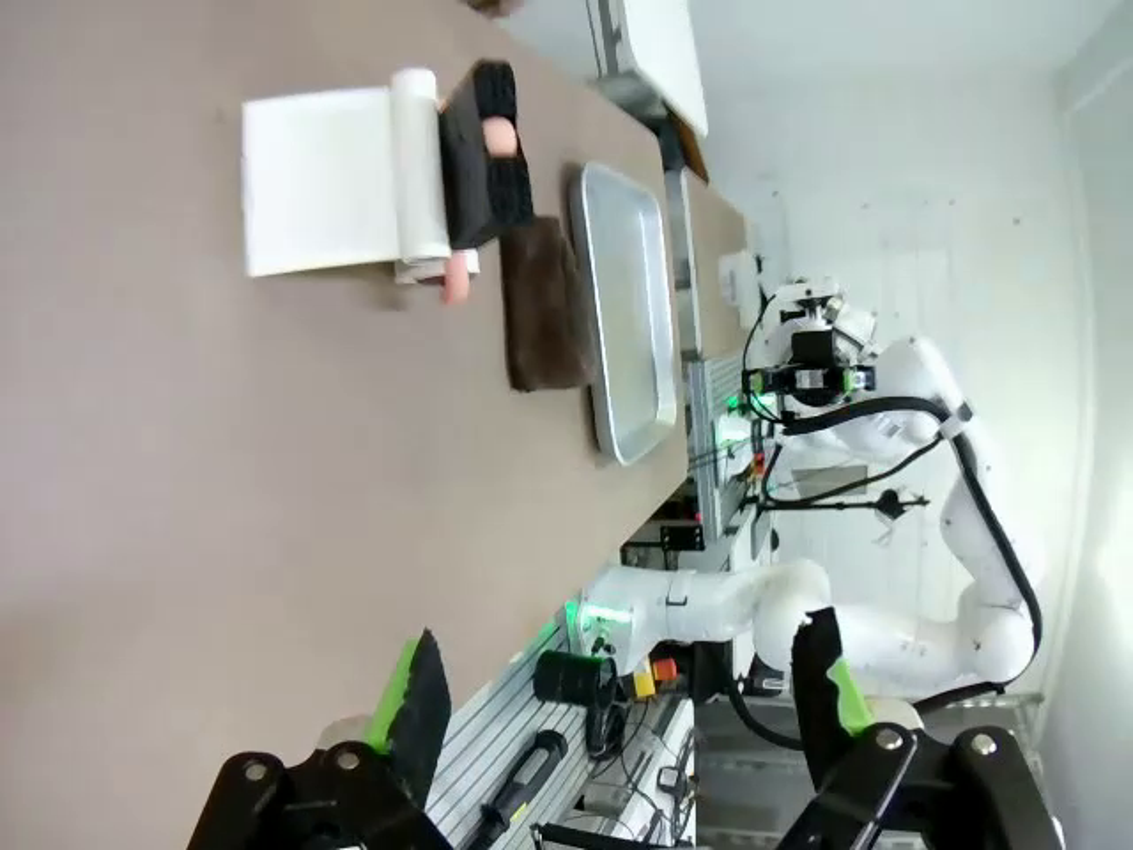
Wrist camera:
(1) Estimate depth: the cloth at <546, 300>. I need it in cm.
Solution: I'd say 59.1 cm.
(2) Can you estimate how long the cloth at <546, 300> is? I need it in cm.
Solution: I'd put the cloth at <546, 300> at 16.4 cm.
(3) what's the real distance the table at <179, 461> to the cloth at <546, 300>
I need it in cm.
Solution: 38.6 cm
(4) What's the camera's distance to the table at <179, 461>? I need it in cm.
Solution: 27.4 cm.
